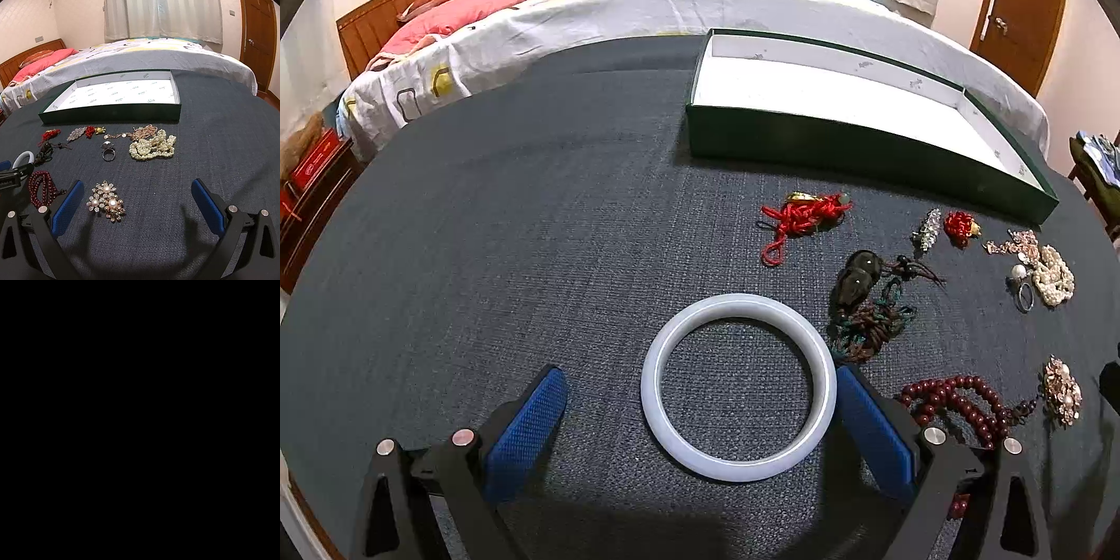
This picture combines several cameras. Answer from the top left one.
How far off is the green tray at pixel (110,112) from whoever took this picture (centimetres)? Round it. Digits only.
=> 23
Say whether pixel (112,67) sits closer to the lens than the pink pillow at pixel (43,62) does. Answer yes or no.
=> Yes.
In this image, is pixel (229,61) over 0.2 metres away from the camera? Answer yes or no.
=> Yes.
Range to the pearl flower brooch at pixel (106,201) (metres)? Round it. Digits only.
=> 0.13
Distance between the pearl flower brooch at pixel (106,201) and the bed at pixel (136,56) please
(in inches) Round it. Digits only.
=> 22
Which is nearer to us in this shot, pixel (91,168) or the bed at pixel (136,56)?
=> pixel (91,168)
